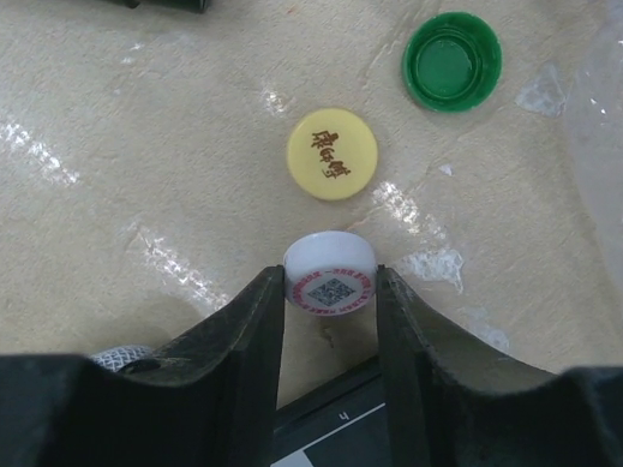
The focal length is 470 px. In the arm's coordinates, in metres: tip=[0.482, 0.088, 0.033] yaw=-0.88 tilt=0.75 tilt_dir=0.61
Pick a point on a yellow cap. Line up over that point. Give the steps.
Yellow cap: at (331, 144)
Spot straight below the gripper: (330, 277)
Error right in the image ≈ 0.002 m
Error up in the image ≈ 0.041 m
Image right, in the arm's axes = (cos(yaw), sin(yaw)) = (cos(-0.88), sin(-0.88)) = (0.637, -0.771)
Image up, in the arm's axes = (-sin(yaw), cos(yaw)) = (0.771, 0.637)
Move = error right · image right + error up · image up = 0.002 · (0.637, -0.771) + 0.041 · (0.771, 0.637) = (0.033, 0.025) m
New position = tip + move = (0.482, 0.088) + (0.033, 0.025) = (0.515, 0.113) m
Distance to move = √(0.033² + 0.025²) = 0.041 m
Lined up before moving (within 0.02 m)? 0.041 ≥ 0.02, so no
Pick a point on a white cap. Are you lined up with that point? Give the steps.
White cap: at (329, 264)
Spot straight below the gripper: (330, 277)
Error right in the image ≈ -0.001 m
Error up in the image ≈ 0.007 m
Image right, in the arm's axes = (cos(yaw), sin(yaw)) = (cos(-0.88), sin(-0.88)) = (0.637, -0.771)
Image up, in the arm's axes = (-sin(yaw), cos(yaw)) = (0.771, 0.637)
Move = error right · image right + error up · image up = -0.001 · (0.637, -0.771) + 0.007 · (0.771, 0.637) = (0.005, 0.005) m
New position = tip + move = (0.482, 0.088) + (0.005, 0.005) = (0.487, 0.093) m
Distance to move = √(0.005² + 0.005²) = 0.007 m
Lined up (within 0.02 m)? 0.007 < 0.02, so yes
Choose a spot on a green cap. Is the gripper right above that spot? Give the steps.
Green cap: at (451, 63)
Spot straight below the gripper: (330, 277)
Error right in the image ≈ 0.040 m
Error up in the image ≈ 0.068 m
Image right, in the arm's axes = (cos(yaw), sin(yaw)) = (cos(-0.88), sin(-0.88)) = (0.637, -0.771)
Image up, in the arm's axes = (-sin(yaw), cos(yaw)) = (0.771, 0.637)
Move = error right · image right + error up · image up = 0.040 · (0.637, -0.771) + 0.068 · (0.771, 0.637) = (0.078, 0.012) m
New position = tip + move = (0.482, 0.088) + (0.078, 0.012) = (0.560, 0.100) m
Distance to move = √(0.078² + 0.012²) = 0.079 m
Lined up (within 0.02 m)? 0.079 ≥ 0.02, so no
